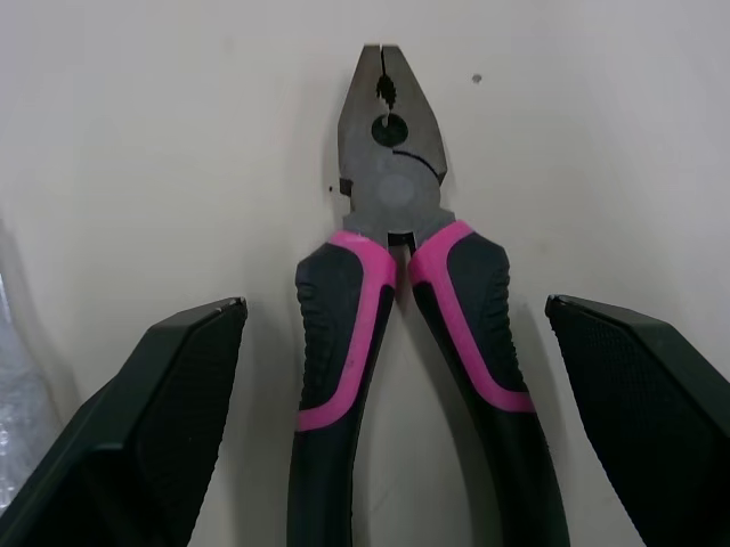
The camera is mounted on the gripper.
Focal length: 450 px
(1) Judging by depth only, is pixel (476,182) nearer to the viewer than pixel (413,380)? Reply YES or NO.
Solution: NO
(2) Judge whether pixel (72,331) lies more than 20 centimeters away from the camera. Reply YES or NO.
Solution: NO
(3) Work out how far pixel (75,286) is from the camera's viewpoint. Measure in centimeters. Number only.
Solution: 12.1
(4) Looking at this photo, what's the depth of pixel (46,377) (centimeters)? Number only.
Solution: 11.1
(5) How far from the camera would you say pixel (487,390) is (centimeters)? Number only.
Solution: 9.4
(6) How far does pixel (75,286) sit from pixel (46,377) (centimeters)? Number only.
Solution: 2.5
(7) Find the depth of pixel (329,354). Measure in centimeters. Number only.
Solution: 9.4
